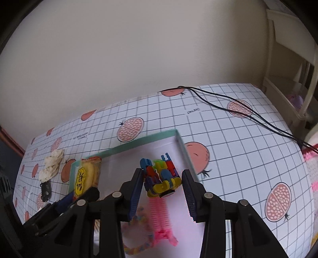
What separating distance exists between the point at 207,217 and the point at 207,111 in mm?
225

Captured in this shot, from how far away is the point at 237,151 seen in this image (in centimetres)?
18.0

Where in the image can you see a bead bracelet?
[137, 246]

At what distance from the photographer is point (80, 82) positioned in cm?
30.9

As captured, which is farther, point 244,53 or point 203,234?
point 244,53

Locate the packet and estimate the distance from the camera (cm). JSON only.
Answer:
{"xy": [85, 178], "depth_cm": 13.6}

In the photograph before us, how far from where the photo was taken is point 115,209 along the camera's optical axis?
64 millimetres

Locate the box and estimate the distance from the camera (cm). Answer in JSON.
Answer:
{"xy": [139, 143], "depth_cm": 21.0}

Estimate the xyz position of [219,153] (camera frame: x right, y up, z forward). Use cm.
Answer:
(9.7, -2.2, 18.7)

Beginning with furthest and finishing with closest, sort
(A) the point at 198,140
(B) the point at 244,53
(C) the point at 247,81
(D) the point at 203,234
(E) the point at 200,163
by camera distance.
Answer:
(C) the point at 247,81, (B) the point at 244,53, (A) the point at 198,140, (E) the point at 200,163, (D) the point at 203,234

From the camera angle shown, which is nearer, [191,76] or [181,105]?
[181,105]

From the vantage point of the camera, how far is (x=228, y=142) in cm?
19.4

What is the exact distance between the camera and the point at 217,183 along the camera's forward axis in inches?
6.30

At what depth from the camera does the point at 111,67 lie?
292 mm

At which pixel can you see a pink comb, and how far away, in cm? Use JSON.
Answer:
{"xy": [159, 214], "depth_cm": 13.1}

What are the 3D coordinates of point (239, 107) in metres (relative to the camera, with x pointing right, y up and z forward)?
(0.181, 0.075, 0.232)

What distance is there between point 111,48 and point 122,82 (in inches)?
4.62

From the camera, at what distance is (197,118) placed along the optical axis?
0.241 metres

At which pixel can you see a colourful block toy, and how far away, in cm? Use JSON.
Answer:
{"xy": [161, 177], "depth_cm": 11.0}

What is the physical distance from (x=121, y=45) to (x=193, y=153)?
32.8 cm

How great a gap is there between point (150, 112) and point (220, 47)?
0.942ft

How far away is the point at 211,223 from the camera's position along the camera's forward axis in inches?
2.02
